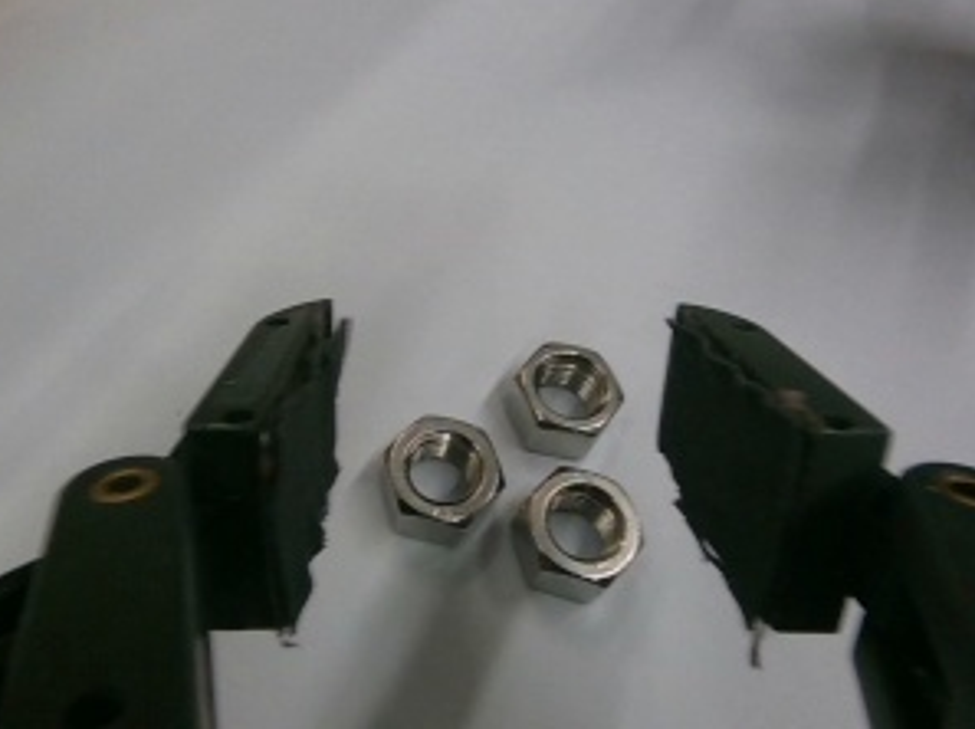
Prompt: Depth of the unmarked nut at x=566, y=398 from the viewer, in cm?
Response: 15.4 centimeters.

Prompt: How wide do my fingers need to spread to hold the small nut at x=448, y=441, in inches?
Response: 0.8 inches.

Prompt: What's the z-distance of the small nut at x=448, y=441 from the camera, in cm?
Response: 14.0 centimeters.

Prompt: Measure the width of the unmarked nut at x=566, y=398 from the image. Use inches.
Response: 0.9 inches.

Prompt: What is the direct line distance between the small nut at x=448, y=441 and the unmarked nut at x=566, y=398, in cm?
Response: 3.0 centimeters.

